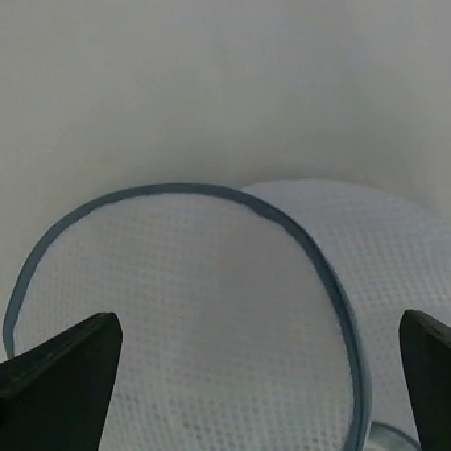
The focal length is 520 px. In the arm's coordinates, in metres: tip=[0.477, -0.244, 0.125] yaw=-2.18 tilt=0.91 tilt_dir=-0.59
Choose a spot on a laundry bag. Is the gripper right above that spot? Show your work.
Laundry bag: pixel (261, 437)
Going straight down, the gripper lands at: (261, 316)
Offset right in the picture ≈ 0.000 m
Offset up in the picture ≈ -0.045 m
Picture right, in the arm's axes = (cos(yaw), sin(yaw)) = (cos(-2.18), sin(-2.18)) = (-0.572, -0.820)
Picture up, in the arm's axes = (-sin(yaw), cos(yaw)) = (0.820, -0.572)
Move = offset right × picture right + offset up × picture up = 0.000 × (-0.572, -0.820) + (-0.045) × (0.820, -0.572) = (-0.037, 0.026) m
Target = tip + move = (0.477, -0.244) + (-0.037, 0.026) = (0.440, -0.218) m
Length of the move = √((-0.037)² + 0.026²) = 0.045 m
Lined up (within 0.02 m)? 0.045 ≥ 0.02, so no
